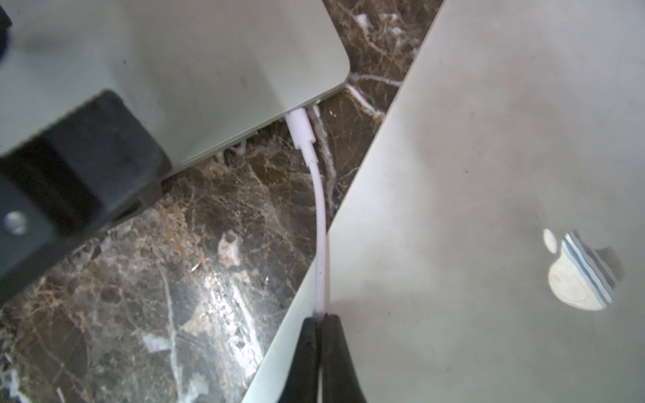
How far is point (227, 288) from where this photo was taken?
113 millimetres

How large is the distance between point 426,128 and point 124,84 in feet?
0.473

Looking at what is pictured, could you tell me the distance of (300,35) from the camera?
108mm

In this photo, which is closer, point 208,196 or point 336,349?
point 336,349

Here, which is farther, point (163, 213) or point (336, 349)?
point (163, 213)

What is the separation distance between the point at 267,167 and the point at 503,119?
0.112 metres

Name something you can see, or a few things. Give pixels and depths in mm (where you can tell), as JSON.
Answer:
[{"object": "white charger cable", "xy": [320, 216]}, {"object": "plug", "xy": [300, 127], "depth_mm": 111}]

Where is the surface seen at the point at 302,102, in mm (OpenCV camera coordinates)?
(-9, -43, 106)

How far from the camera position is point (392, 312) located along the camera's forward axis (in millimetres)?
97

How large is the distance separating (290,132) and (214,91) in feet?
0.130

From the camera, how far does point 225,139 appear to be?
10.6 cm

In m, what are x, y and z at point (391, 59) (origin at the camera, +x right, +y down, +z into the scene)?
(0.037, -0.069, 0.118)

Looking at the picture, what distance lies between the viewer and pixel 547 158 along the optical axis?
100 millimetres

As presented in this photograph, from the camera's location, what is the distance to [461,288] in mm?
97

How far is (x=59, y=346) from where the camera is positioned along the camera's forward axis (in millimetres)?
113

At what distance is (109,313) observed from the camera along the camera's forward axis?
11.4 centimetres

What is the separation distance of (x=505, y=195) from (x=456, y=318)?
55 millimetres
